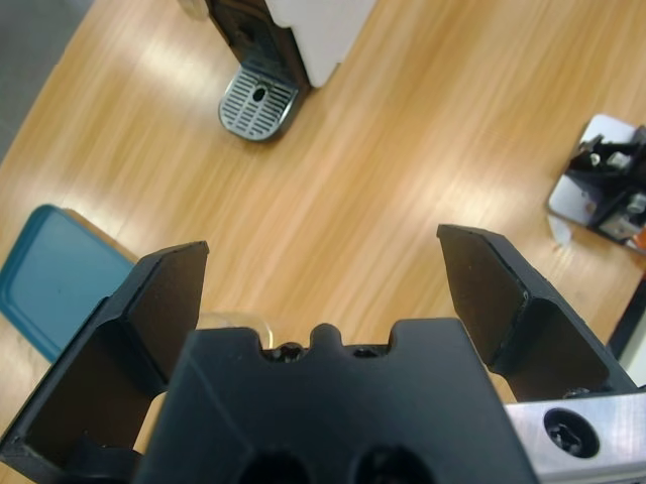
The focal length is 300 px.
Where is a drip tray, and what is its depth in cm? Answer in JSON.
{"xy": [256, 103], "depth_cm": 34.0}
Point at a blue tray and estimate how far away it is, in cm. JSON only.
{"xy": [59, 269], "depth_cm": 40.1}
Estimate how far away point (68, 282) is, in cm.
39.6
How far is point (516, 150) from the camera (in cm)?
30.8
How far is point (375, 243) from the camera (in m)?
0.324
